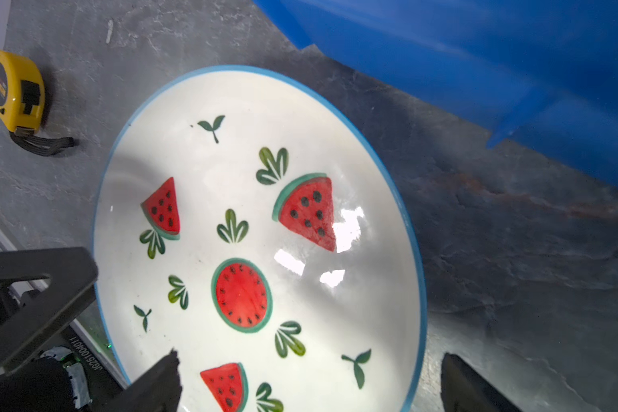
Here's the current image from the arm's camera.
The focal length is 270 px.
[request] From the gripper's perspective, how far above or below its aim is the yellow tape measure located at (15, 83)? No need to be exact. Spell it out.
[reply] Up eight centimetres.
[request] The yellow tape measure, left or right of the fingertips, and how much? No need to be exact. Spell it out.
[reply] Left twenty-five centimetres.
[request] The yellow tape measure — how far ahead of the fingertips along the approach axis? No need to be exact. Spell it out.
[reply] Twenty centimetres.
